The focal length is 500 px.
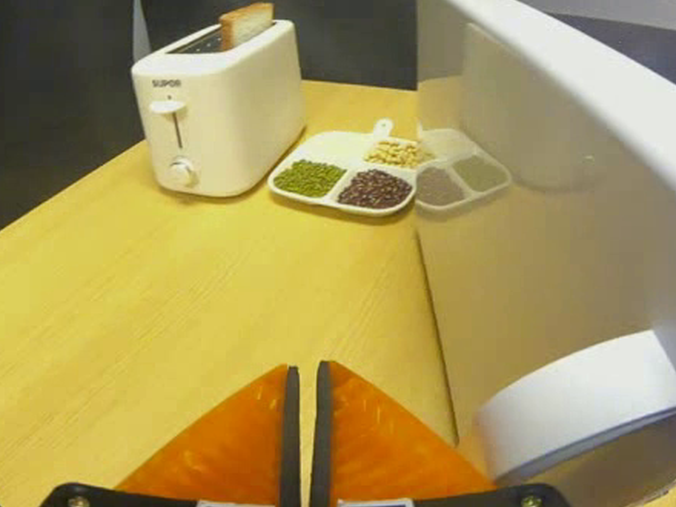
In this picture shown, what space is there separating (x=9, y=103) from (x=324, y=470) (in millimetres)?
891

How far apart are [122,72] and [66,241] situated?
0.609m

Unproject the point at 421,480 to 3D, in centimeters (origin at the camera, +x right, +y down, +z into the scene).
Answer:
(1.8, 5.5, 9.5)

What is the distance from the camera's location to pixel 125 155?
0.634 meters

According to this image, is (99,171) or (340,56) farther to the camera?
(340,56)

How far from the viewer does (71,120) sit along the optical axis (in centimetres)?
83.5

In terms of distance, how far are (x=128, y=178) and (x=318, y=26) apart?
46.2cm

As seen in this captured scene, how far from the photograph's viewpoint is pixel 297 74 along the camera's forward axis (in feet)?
1.970

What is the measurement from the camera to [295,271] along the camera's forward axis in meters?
0.427

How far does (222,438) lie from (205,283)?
32.0 centimetres

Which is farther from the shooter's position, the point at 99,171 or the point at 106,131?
the point at 106,131

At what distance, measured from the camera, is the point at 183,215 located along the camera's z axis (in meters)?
0.505

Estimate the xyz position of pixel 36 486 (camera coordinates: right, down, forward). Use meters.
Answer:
(-0.183, 0.180, 0.243)

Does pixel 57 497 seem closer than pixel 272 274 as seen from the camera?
Yes

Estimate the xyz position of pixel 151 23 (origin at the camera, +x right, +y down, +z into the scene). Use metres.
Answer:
(-0.392, -0.538, 0.892)

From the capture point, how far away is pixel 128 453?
0.904 feet

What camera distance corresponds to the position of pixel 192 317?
385 mm

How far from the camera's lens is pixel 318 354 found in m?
0.349

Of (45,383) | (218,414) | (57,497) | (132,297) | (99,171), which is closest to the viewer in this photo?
(57,497)

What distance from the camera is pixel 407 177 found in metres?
0.532

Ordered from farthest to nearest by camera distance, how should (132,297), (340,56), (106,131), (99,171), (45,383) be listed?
(106,131)
(340,56)
(99,171)
(132,297)
(45,383)

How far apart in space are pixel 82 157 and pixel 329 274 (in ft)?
2.368

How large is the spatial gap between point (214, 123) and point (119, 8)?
0.621 m
